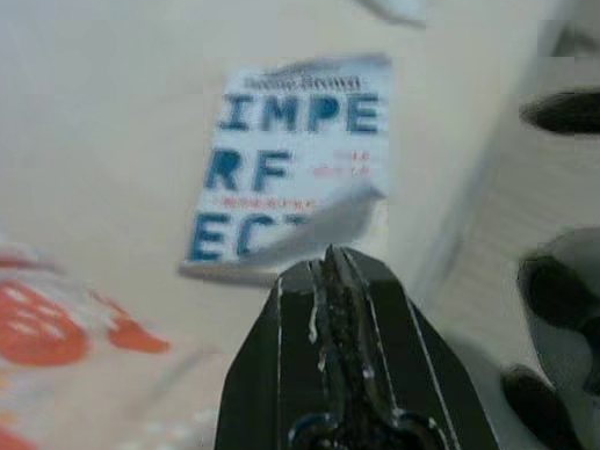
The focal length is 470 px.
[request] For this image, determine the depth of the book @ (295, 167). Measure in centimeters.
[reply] Approximately 35.1 cm
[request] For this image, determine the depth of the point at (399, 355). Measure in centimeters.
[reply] Approximately 6.9 cm
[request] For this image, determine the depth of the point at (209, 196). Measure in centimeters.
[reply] Approximately 34.5 cm
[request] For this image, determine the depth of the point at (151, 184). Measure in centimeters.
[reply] Approximately 34.9 cm
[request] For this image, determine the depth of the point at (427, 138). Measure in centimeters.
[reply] Approximately 38.8 cm
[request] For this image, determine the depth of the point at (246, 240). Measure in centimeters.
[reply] Approximately 32.2 cm
